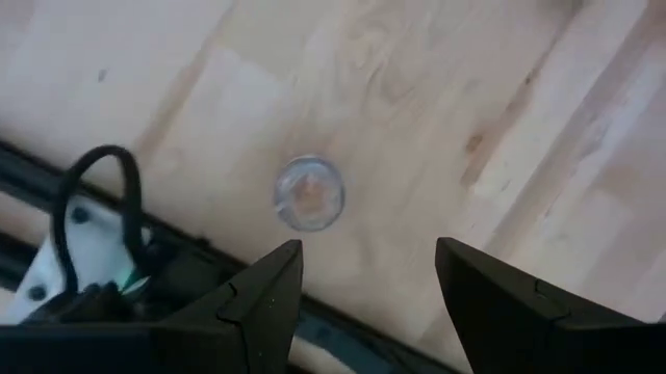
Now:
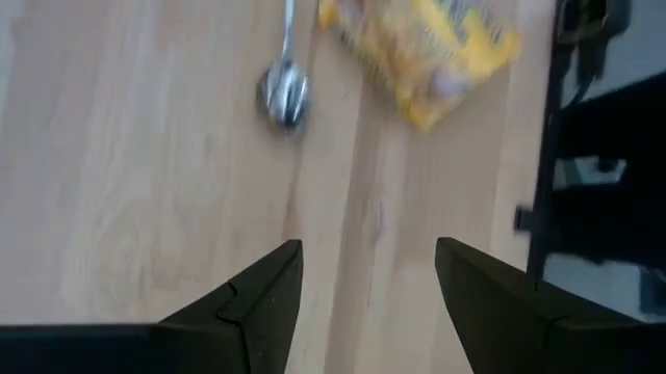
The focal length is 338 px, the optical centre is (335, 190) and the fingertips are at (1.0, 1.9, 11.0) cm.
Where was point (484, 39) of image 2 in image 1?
out of view
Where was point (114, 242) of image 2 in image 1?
[364, 31]
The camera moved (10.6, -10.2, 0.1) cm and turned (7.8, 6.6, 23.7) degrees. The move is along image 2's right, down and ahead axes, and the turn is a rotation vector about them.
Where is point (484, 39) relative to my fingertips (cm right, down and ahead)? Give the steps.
Match in image 1: out of view, so can't triangulate
Estimated depth ≈ 25.1 cm
Right of the camera ≈ 11.2 cm
Down from the camera ≈ -11.3 cm
Offset = (right, down, depth) − fingertips = (11.2, -11.3, 25.1) − (1.0, 1.9, 11.0) = (10.2, -13.2, 14.1) cm
Would the fingertips close on that exact spot? no
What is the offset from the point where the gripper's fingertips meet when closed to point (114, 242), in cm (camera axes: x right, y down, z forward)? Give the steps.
Match in image 1: (364, 31)
Lens distortion: small
Corrected for the turn = (364, 31) rotated by (-7.8, -6.6, -23.7) degrees = (271, 91)
Parallax in x = 271 − 114 = 157 px
Pixels from centre = 271 − 335 = -64 px
Depth = (focal length × move right − pixels from centre × move ahead) / parallax = (338 × 10.6 − (-64) × 0.1) / 157 = (3582.8 − (-6.4)) / 157 = 3589.2 / 157 = 22.9 cm
Right of the camera = (x − centre x) × depth / focal length = (114 − 335) × 22.9 / 338 = -15.0 cm
Down from the camera = (y − centre y) × depth / focal length = (242 − 190) × 22.9 / 338 = 3.5 cm
Offset = (right, down, depth) − fingertips = (-15.0, 3.5, 22.9) − (1.0, 1.9, 11.0) = (-16.0, 1.6, 11.9) cm
Would the fingertips close on that exact spot? no
